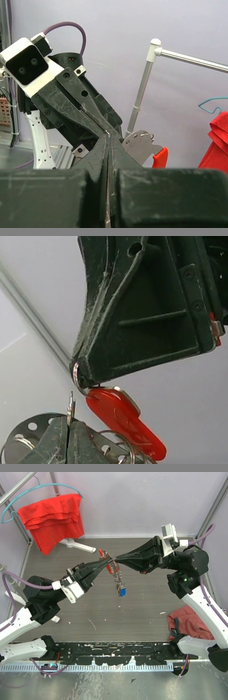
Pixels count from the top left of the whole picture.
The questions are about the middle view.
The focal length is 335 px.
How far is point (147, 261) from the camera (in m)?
0.18
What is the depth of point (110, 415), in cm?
15.3
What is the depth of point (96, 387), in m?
0.15
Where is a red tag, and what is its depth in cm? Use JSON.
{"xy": [126, 424], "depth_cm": 15.2}
